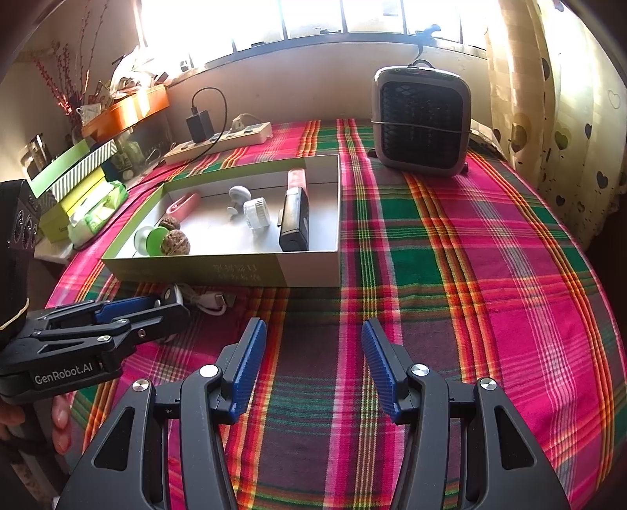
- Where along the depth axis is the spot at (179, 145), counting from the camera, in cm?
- 48.0 cm
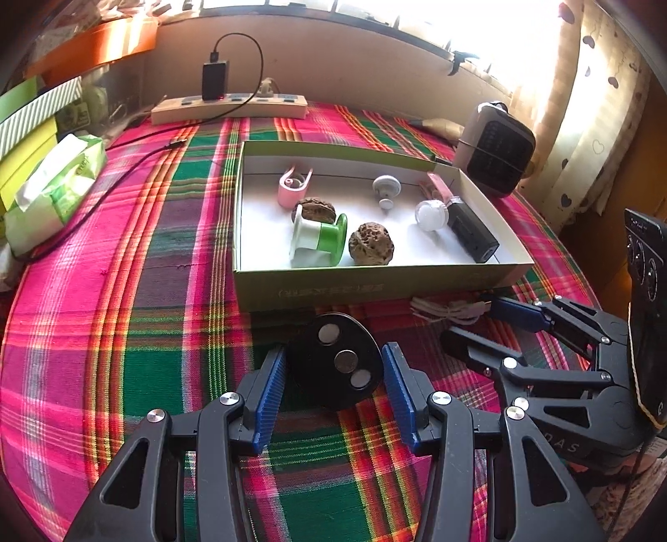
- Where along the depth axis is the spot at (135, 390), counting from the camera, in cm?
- 9.4 cm
